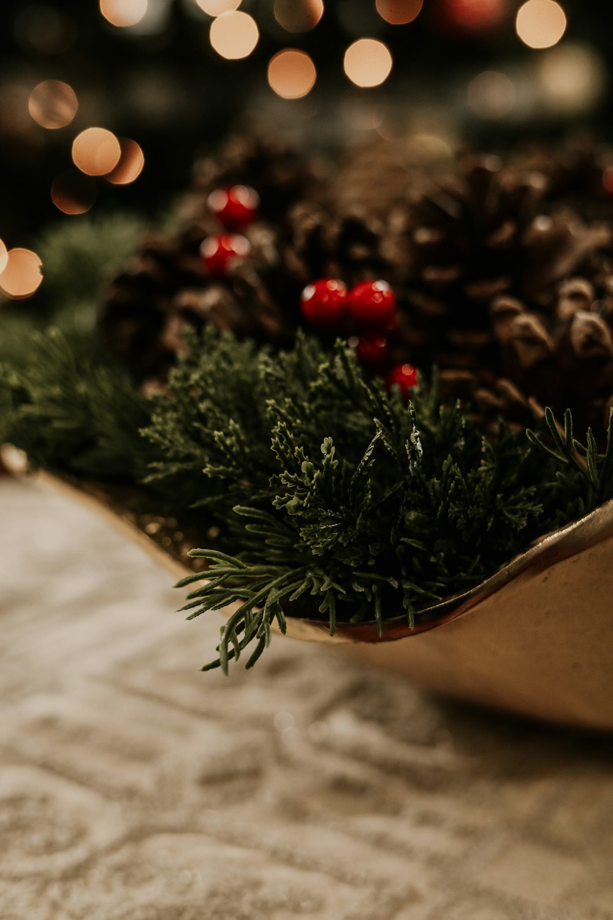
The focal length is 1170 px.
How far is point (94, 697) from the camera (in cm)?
38.6
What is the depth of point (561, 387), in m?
0.310
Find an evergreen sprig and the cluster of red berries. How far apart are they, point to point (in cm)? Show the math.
Evergreen sprig: pixel (335, 489), depth ≈ 27.5 cm
Cluster of red berries: pixel (316, 295), depth ≈ 33.8 cm
Difference in the image plane ≈ 5.4 cm
Depth difference = 33.8 − 27.5 = 6.3 cm
Total distance = √(difference in the image plane² + depth difference²) = √(5.4² + 6.3²) = 8.3 cm
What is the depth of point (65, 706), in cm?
37.8
